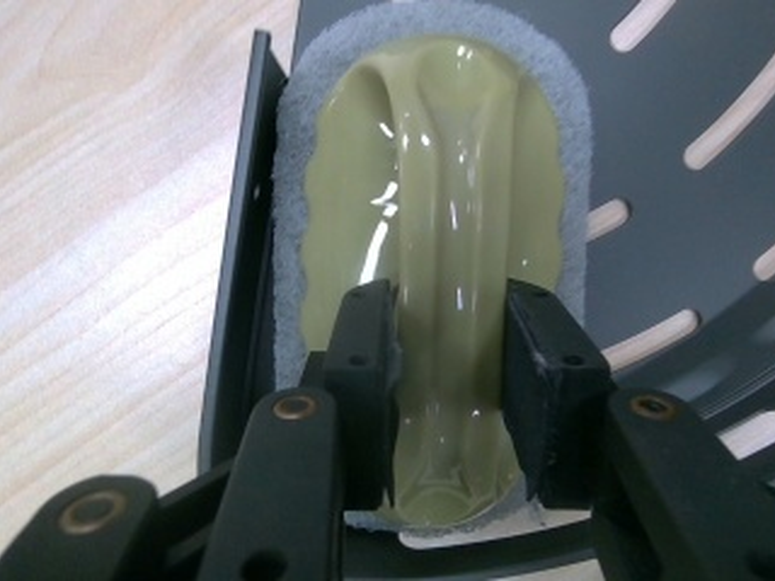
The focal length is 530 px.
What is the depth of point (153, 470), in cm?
16.3
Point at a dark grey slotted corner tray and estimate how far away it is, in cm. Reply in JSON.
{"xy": [759, 359], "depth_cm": 16.0}
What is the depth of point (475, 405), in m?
0.099
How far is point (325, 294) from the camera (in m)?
0.116
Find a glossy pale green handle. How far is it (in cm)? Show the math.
Pixel: (434, 187)
Edges: (422, 524), (440, 38)
Size in pixels = √((440 − 422)² + (524 − 38)²) = 486 px
Actual size ≈ 9.1 cm
Depth = focal length × actual size / size in pixels = 530 × 9.1 / 486 = 9.9 cm
